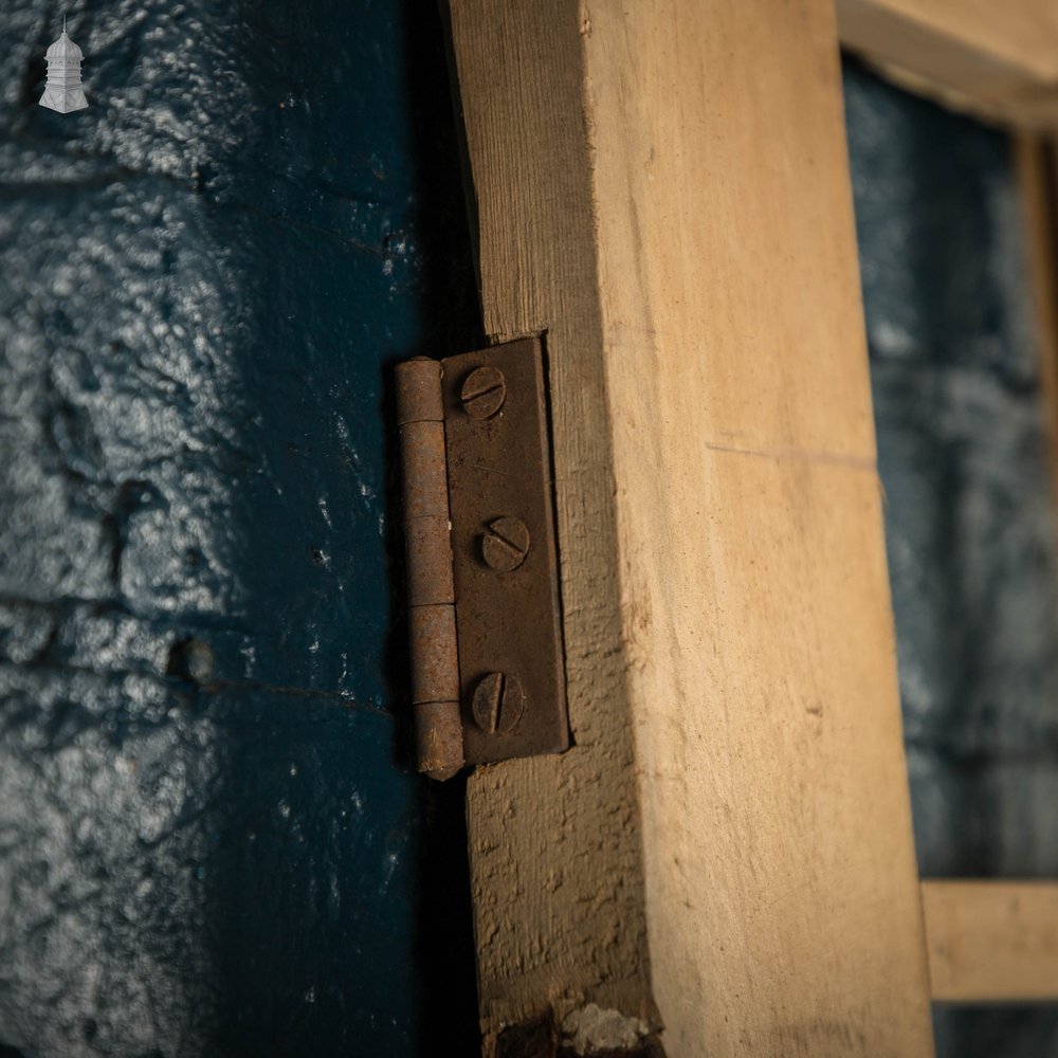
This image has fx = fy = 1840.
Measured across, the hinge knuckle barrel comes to 0.007 m.
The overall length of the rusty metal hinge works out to 0.070 m.
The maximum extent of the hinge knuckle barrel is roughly 0.072 m.
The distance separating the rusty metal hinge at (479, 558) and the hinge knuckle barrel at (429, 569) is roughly 0.009 m.
